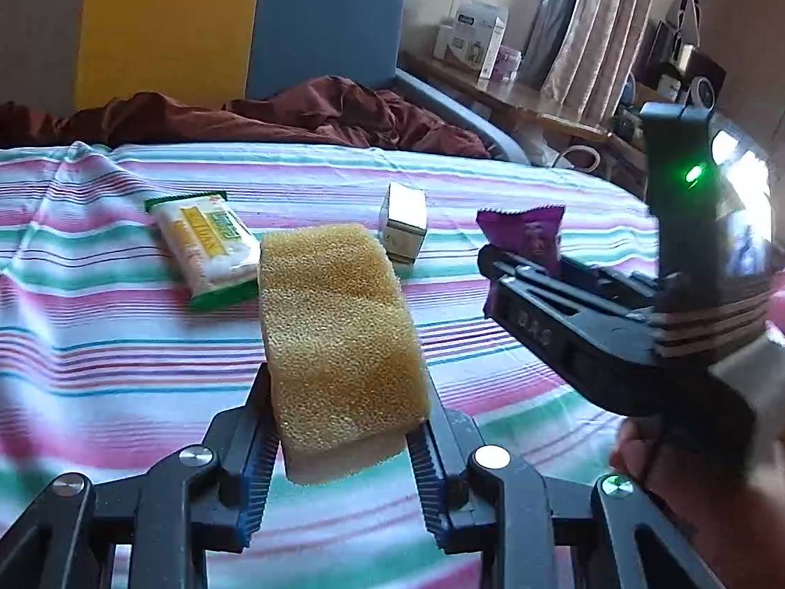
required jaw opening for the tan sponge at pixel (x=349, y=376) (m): 0.037
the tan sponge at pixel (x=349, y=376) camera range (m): 0.096
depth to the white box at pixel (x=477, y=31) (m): 1.150
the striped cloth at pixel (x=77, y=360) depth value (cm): 17.9
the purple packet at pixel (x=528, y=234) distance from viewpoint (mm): 227
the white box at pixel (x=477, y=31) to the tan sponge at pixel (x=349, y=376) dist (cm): 135.0
